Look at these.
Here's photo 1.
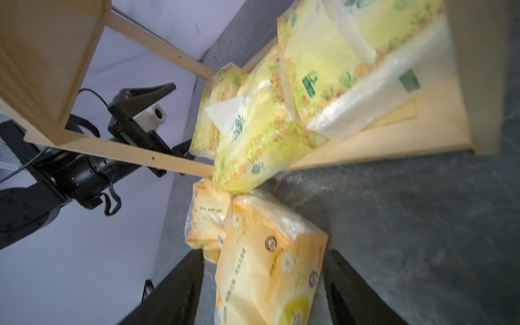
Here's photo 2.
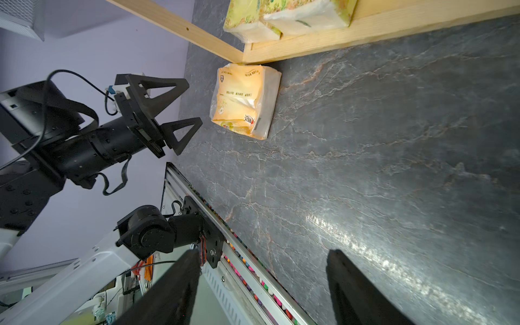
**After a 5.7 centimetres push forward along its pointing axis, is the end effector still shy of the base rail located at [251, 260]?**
Yep.

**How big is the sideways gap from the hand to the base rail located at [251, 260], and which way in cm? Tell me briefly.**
Something like 1.6 centimetres left.

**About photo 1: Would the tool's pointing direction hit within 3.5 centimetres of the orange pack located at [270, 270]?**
Nope.

